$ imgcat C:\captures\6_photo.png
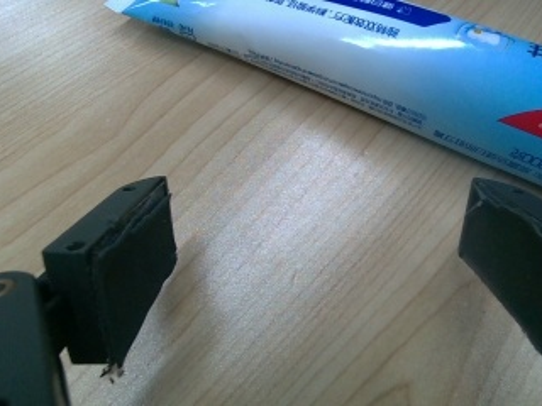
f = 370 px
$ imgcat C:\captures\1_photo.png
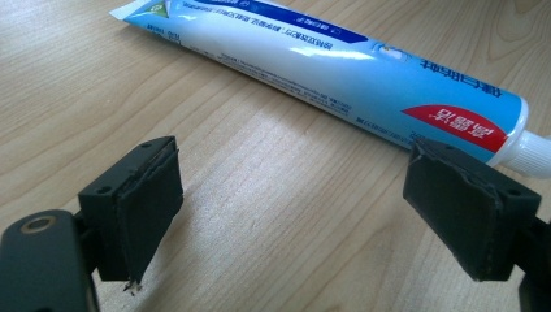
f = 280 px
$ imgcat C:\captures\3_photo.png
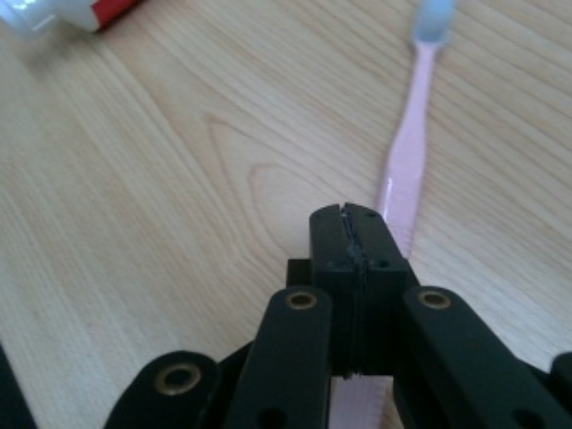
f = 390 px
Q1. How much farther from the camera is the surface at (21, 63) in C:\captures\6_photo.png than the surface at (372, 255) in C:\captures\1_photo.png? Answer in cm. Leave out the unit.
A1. 3.7

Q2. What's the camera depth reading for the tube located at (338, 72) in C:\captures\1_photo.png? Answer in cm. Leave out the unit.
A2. 11.9

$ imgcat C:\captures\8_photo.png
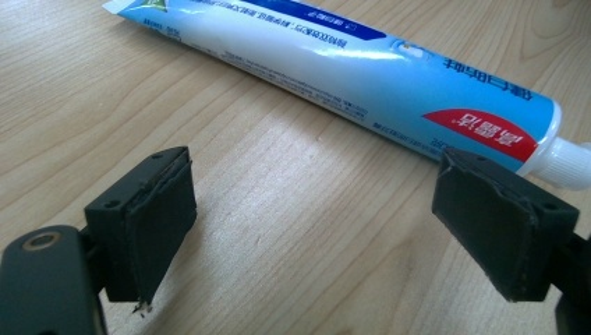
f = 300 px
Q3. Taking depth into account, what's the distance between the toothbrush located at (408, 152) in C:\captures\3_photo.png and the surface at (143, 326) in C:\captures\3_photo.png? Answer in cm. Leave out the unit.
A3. 10.3

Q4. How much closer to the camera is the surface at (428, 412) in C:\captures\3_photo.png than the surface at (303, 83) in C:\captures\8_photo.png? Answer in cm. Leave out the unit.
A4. 6.6

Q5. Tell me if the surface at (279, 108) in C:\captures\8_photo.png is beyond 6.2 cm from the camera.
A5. Yes

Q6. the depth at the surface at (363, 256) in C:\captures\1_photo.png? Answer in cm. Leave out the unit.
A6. 11.2

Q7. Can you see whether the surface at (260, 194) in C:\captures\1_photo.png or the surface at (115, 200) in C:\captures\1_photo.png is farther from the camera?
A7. surface at (260, 194) in C:\captures\1_photo.png

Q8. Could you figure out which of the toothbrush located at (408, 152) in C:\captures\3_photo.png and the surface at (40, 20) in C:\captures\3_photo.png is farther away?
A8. surface at (40, 20) in C:\captures\3_photo.png

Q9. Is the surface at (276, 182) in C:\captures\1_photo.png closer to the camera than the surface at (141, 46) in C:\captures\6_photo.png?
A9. Yes

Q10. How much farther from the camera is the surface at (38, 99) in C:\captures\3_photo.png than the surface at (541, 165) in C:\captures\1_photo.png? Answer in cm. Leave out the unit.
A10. 6.0

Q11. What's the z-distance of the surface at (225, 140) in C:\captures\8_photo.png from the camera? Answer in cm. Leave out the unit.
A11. 12.7

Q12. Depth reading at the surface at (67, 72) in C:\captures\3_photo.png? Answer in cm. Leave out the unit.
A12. 17.5

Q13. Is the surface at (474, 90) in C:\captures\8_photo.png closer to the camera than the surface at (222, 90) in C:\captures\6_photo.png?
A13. Yes

